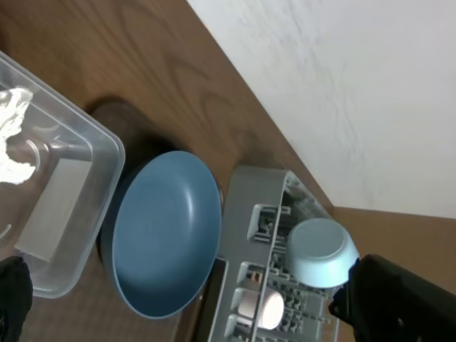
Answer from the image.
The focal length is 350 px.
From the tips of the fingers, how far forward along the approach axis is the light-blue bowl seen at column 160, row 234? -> about 12.0 in
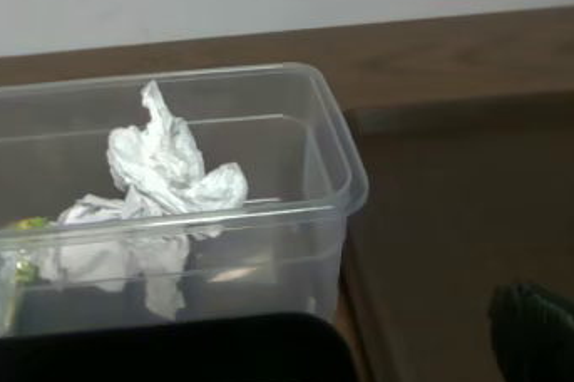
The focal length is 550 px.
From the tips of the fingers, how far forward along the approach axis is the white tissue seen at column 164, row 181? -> about 6.9 in
